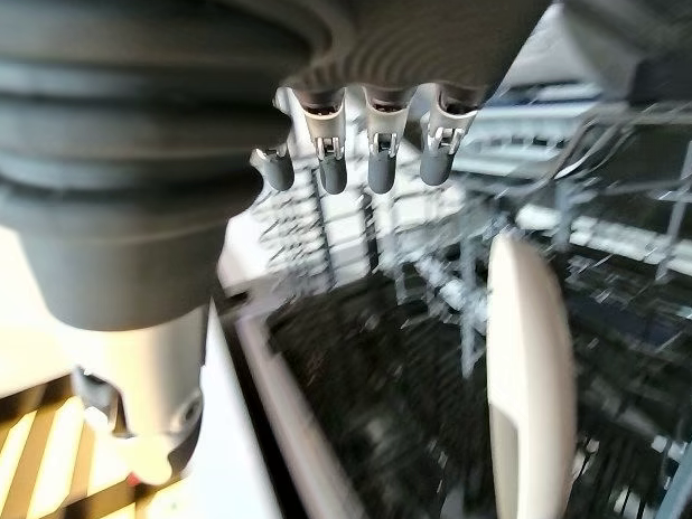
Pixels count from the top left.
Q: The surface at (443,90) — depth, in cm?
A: Approximately 10.9 cm.
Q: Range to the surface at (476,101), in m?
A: Somewhere near 0.118 m.
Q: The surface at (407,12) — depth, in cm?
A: 6.7 cm, roughly.
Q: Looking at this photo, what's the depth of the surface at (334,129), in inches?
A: Its depth is about 6.1 in.
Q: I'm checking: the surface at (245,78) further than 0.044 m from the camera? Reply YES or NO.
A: YES
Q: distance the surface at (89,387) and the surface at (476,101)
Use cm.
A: My estimate is 13.0 cm.
